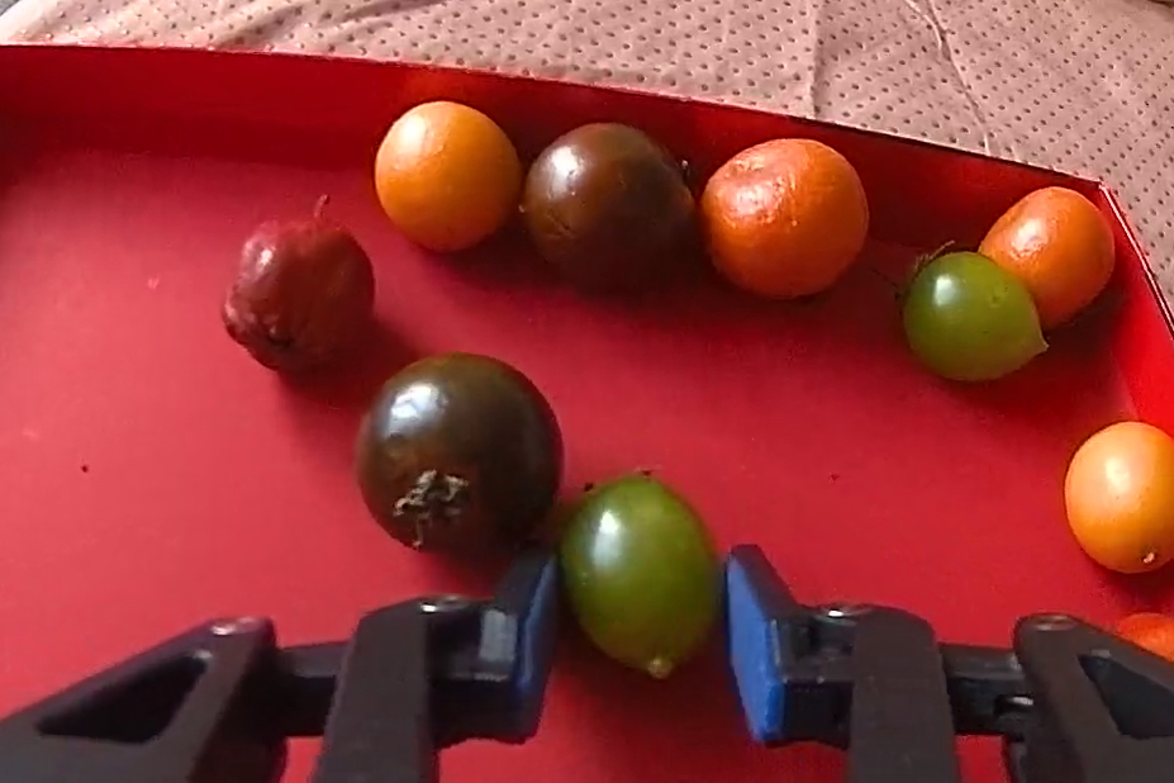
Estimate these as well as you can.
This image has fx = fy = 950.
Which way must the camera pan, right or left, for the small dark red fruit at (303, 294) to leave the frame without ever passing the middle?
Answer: right
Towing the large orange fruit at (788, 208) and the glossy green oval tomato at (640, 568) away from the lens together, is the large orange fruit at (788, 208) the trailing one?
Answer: no
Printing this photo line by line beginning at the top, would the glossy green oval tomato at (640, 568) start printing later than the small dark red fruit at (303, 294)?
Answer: yes
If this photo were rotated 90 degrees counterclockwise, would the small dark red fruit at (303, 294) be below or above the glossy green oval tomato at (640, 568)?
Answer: below
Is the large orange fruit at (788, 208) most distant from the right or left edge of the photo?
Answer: left
